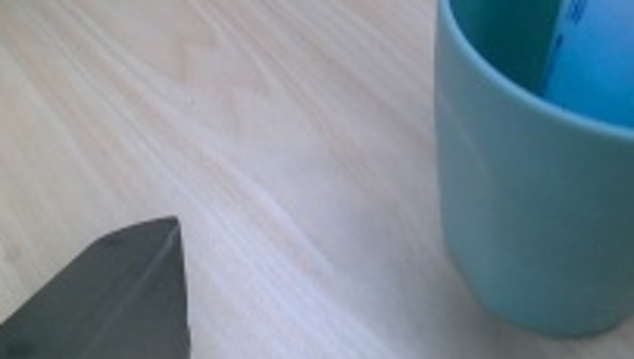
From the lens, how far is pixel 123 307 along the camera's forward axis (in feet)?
0.254

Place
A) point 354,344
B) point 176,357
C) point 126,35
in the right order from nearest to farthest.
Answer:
point 176,357 < point 354,344 < point 126,35

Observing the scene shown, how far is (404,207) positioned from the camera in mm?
236

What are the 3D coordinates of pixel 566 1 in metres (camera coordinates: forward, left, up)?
(0.167, -0.063, 0.045)

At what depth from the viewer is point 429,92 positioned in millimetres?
271

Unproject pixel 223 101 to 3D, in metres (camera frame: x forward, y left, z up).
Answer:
(0.277, 0.036, 0.031)

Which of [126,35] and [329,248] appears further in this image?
[126,35]

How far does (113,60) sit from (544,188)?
8.38 inches

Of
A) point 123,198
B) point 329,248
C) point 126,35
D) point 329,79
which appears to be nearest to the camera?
point 329,248

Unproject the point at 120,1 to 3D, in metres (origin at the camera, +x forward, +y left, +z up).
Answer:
(0.324, 0.089, 0.081)

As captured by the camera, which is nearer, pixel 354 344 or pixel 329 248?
pixel 354 344

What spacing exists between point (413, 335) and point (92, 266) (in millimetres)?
139

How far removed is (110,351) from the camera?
0.074 meters

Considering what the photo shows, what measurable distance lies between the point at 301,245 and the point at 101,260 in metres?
0.145

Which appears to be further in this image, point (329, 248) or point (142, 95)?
point (142, 95)

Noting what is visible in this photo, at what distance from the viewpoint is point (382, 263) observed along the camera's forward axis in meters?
0.223

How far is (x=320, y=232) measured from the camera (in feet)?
0.764

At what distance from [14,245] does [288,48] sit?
0.131 meters

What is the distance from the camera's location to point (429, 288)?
0.216 meters

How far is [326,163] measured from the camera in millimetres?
252

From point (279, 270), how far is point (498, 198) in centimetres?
9.1

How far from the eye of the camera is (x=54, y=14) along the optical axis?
322mm

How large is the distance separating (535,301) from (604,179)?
6.5cm
